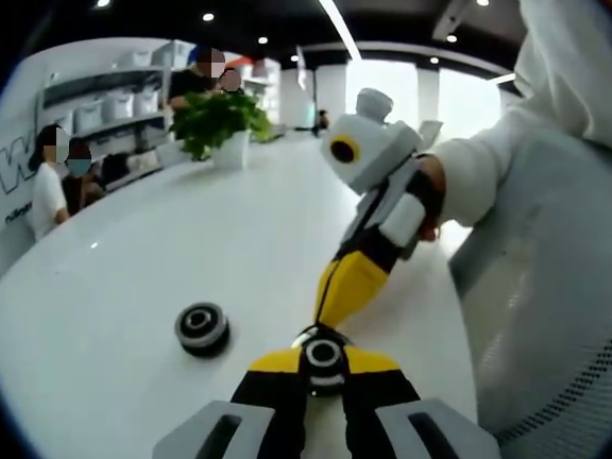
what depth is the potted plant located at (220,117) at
Approx. 24.1 inches.
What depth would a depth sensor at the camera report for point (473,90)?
Approx. 126.4 inches.
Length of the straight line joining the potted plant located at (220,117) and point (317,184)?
Approx. 16.0 inches.
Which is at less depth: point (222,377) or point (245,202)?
Point (222,377).
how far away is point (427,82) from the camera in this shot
Approx. 145.8 inches.
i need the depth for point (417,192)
Approx. 5.5 inches.
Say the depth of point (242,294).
Approx. 7.5 inches.
